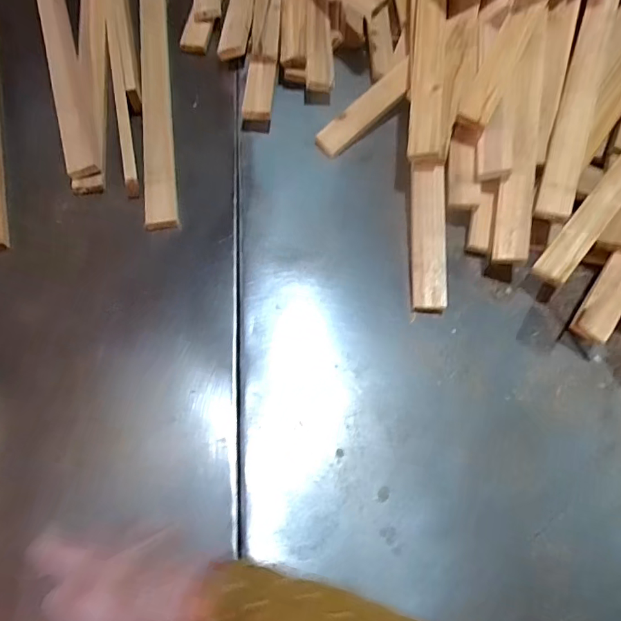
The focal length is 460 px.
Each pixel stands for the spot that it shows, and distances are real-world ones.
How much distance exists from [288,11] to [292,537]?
717mm

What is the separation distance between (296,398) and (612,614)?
0.388 m

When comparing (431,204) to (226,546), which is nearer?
(226,546)

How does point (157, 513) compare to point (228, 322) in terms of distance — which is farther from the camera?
point (228, 322)

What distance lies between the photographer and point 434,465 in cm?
49.2

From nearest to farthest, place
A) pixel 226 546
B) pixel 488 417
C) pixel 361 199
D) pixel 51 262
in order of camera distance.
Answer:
1. pixel 226 546
2. pixel 488 417
3. pixel 51 262
4. pixel 361 199

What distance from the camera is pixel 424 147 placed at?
1.918 feet

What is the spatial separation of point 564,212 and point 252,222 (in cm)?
38.6

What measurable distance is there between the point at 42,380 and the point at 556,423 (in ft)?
1.960

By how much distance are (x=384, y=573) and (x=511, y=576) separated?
13.1 centimetres

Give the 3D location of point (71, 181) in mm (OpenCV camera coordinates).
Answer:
(-312, -166, 598)

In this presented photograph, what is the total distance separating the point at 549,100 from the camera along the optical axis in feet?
2.016

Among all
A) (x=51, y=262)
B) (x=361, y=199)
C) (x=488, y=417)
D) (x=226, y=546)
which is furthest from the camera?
(x=361, y=199)

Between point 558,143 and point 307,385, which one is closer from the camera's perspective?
point 307,385

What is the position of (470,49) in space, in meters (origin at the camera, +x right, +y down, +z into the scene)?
(0.214, -0.350, 0.640)

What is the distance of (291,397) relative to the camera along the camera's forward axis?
1.704 ft

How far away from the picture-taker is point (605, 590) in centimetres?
45.7

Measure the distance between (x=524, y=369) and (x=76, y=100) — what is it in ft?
2.292

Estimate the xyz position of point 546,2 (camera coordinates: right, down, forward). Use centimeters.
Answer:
(30.9, -40.2, 62.9)

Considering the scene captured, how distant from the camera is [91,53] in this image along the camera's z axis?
704mm

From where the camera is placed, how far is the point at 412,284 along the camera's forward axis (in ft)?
1.891

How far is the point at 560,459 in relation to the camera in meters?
0.505

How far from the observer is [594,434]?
0.520 meters
